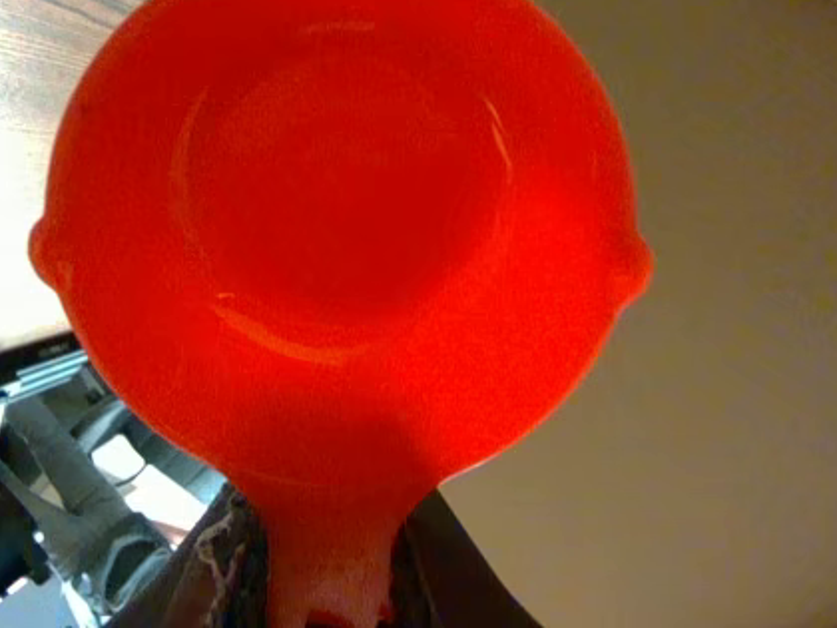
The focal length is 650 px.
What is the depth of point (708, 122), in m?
0.707
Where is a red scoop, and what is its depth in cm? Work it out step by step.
Location: (339, 256)
Edge pixels: (128, 402), (595, 82)
Apparent span = sqrt((595 - 128)^2 + (402 - 82)^2) = 566 px
True span ≈ 7.1 cm
Depth = focal length * true span / apparent span = 650 * 7.1 / 566 = 8.2 cm
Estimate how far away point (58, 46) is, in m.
0.302
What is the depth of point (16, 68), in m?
0.296
